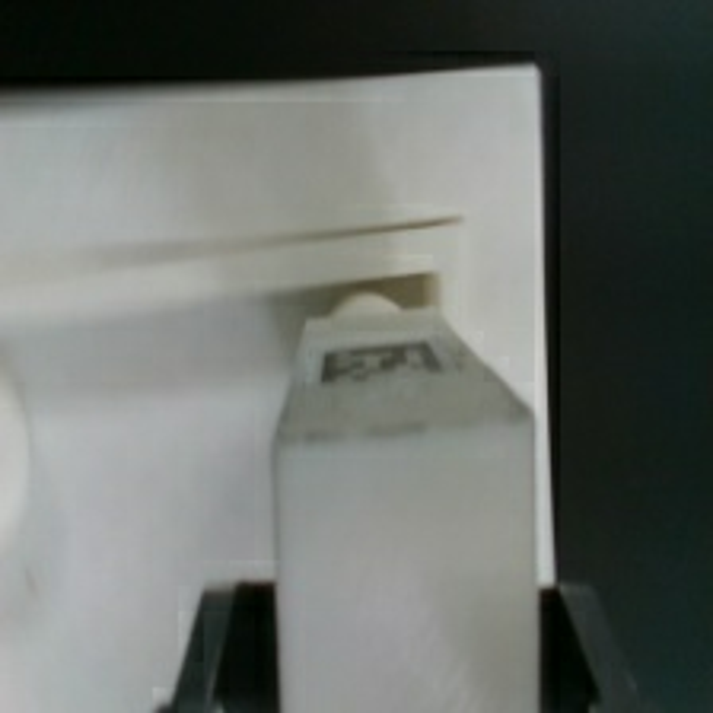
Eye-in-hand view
Prompt: How far away does the spot at x=622, y=119 sit from the point where this was shot?
(A) 65 cm
(B) 32 cm
(C) 8 cm
(D) 16 cm
Response: (D) 16 cm

Prompt: How far away does the spot at x=625, y=405 sit from the point where this was shot?
(A) 16 cm
(B) 24 cm
Response: (A) 16 cm

Prompt: How far away does the spot at x=62, y=310 sit from the point where this was shot?
(A) 5 cm
(B) 3 cm
(C) 8 cm
(D) 12 cm
Response: (D) 12 cm

Prompt: How far away does the spot at x=307, y=202 sit from the point where this was shot?
(A) 13 cm
(B) 6 cm
Response: (A) 13 cm

Prompt: How far away does the spot at x=514, y=329 sit from the point where this was shot?
(A) 3 cm
(B) 6 cm
(C) 1 cm
(D) 13 cm
Response: (D) 13 cm

Prompt: How far away does the spot at x=148, y=650 sit from the point where this was shot?
(A) 6 cm
(B) 9 cm
(C) 3 cm
(D) 15 cm
Response: (D) 15 cm

Prompt: Distance from the spot at x=307, y=202 to the spot at x=625, y=405?
(A) 43 cm
(B) 17 cm
(C) 11 cm
(D) 27 cm
Response: (C) 11 cm

